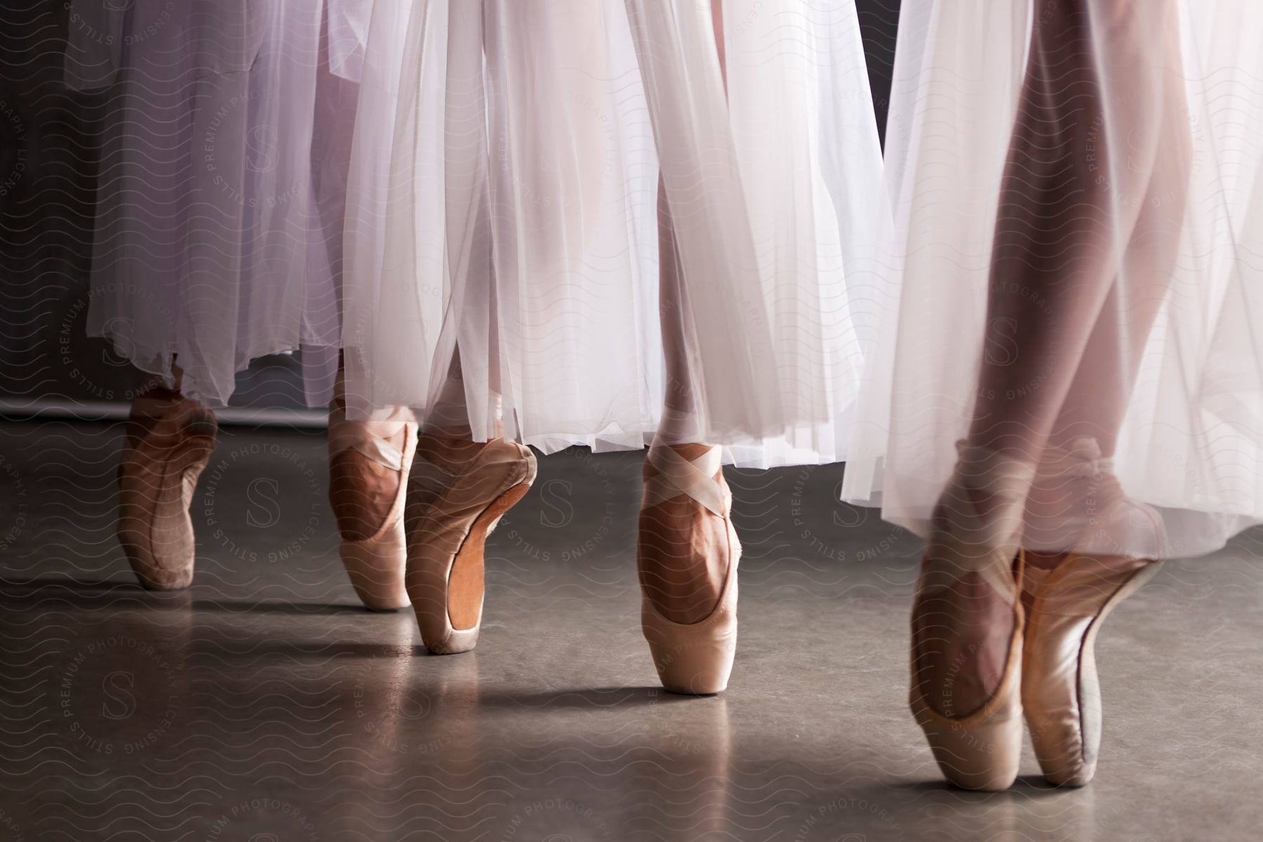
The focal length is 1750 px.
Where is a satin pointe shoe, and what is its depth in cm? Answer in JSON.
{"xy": [942, 584], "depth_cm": 125.0}
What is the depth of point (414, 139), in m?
1.618
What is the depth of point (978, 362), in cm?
128.4
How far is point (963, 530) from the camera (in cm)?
124.7
